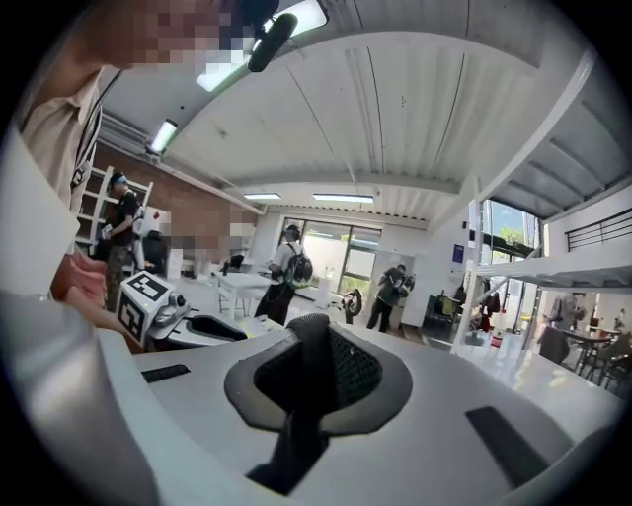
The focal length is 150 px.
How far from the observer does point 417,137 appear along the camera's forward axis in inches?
51.33

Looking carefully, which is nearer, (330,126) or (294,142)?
(330,126)

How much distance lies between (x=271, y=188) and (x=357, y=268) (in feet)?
11.114

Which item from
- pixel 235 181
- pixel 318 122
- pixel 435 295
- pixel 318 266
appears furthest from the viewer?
pixel 318 266

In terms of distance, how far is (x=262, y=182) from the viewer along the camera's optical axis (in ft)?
10.249

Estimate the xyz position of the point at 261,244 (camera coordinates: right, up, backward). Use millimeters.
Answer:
(-2187, 250, -5066)

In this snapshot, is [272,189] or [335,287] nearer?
[272,189]

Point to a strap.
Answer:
(289, 446)

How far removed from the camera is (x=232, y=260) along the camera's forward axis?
4.124 m

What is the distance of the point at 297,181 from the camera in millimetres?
2744

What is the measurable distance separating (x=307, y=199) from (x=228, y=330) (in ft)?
14.130

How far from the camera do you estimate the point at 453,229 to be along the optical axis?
123.77 inches

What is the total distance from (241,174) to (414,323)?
5537 millimetres

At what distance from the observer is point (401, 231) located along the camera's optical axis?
369.4 centimetres

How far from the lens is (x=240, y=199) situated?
445.0cm

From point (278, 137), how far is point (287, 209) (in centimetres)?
329.0

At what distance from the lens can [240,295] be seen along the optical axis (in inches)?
69.26

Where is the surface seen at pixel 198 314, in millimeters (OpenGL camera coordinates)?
(-201, -103, -190)
